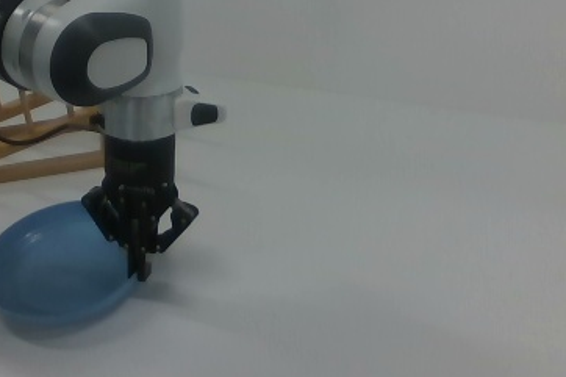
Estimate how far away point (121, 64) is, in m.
0.859
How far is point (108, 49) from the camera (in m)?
0.844
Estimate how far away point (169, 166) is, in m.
0.977
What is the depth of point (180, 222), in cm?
98.8
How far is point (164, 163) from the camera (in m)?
0.968
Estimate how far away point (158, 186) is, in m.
0.984
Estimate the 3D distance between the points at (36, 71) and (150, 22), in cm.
12.0
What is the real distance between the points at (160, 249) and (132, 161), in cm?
11.3
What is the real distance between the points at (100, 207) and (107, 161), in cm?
7.6
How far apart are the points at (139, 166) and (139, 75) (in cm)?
11.2
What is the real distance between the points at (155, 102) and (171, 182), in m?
0.102
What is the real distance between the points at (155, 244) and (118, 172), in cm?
9.8
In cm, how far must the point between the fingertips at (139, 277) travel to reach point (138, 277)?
1.3
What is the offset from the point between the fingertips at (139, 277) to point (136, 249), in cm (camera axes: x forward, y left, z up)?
-1.2, 0.3, 3.3
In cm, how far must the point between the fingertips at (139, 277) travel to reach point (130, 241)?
5.2
